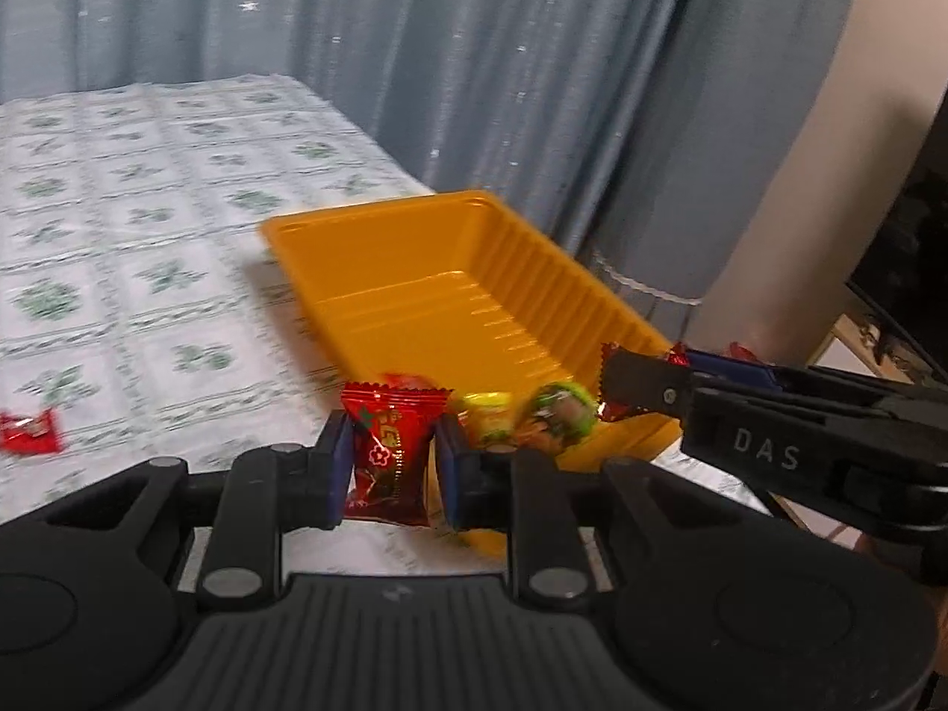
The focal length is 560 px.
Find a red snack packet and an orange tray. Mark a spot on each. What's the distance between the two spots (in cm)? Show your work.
Red snack packet: at (392, 434), depth ≈ 14.6 cm
Orange tray: at (449, 289), depth ≈ 46.8 cm
Offset in the image plane ≈ 6.0 cm
Depth offset = 46.8 − 14.6 = 32.2 cm
Total distance = √(offset in the image plane² + depth offset²) = √(6.0² + 32.2²) = 32.8 cm
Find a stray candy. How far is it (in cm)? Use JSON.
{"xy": [561, 414], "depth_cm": 33.7}
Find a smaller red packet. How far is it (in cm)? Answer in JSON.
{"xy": [19, 434], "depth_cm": 25.1}
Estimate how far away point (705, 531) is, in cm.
6.5
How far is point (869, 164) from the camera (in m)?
1.02
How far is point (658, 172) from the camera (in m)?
1.18
